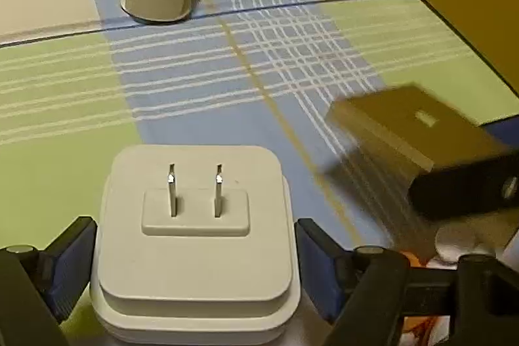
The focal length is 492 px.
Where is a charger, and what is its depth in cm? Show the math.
Position in the image: (194, 243)
Edges: (95, 243), (294, 246)
Size in pixels = sqrt((294 - 95)**2 + (246 - 243)**2) = 199 px
Actual size ~ 5.5 cm
Distance = focal length * actual size / size in pixels = 492 * 5.5 / 199 = 13.6 cm
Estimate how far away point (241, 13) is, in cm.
30.6
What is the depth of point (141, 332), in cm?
12.1
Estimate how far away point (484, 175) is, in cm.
13.4
